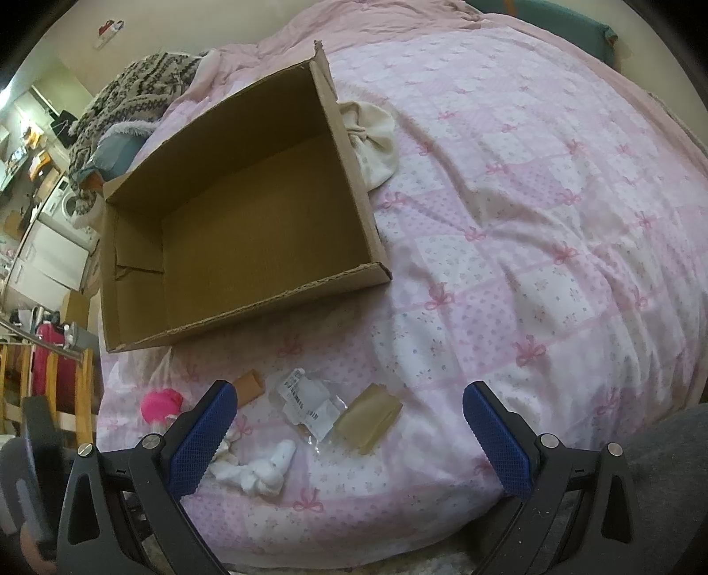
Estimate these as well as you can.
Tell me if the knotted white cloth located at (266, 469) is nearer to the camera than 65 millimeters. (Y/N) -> N
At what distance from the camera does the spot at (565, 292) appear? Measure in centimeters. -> 16 centimeters
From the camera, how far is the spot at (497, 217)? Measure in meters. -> 0.23 meters
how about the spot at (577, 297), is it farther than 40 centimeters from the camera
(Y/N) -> N
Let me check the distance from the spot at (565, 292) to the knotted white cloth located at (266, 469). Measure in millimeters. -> 255 millimeters
